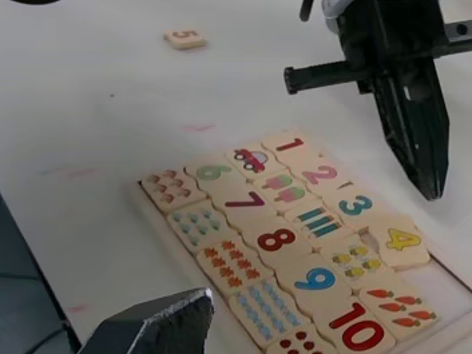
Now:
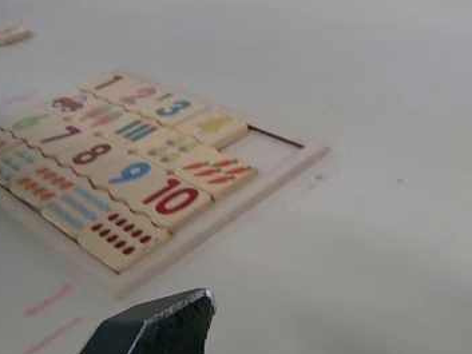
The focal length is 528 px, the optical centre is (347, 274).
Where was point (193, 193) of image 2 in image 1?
[378, 330]
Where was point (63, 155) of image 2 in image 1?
[247, 231]
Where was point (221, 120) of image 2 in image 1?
[403, 238]
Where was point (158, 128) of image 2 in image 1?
[340, 227]
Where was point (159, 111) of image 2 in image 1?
[342, 204]
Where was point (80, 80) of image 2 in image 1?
[259, 129]
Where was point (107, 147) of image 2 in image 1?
[291, 235]
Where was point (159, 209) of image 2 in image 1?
[346, 340]
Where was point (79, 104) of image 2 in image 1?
[261, 165]
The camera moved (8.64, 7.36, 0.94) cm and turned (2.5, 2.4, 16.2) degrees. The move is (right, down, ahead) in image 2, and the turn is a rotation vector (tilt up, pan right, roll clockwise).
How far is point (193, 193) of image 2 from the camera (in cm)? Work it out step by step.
Same point in image 1: (378, 330)
Lens distortion: small
With the camera's turn undone = (378, 330) rotated by (-2.5, -2.4, -16.2) degrees = (374, 345)
Shift in x = 374 - 193 = 181 px
Pixels from centre = 374 - 347 = 27 px
Depth = (focal length × move right - pixels from centre × move ahead) / shift = (528 × 8.64 - 27 × 0.94) / 181 = (4561.92 - 25.38) / 181 = 4536.54 / 181 = 25.1 cm
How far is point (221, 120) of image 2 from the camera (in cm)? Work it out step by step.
Same point in image 1: (403, 238)
Lens distortion: small
With the camera's turn undone = (403, 238) rotated by (-2.5, -2.4, -16.2) degrees = (372, 250)
Shift in x = 372 - 221 = 151 px
Pixels from centre = 372 - 347 = 25 px
Depth = (focal length × move right - pixels from centre × move ahead) / shift = (528 × 8.64 - 25 × 0.94) / 151 = (4561.92 - 23.5) / 151 = 4538.42 / 151 = 30.1 cm
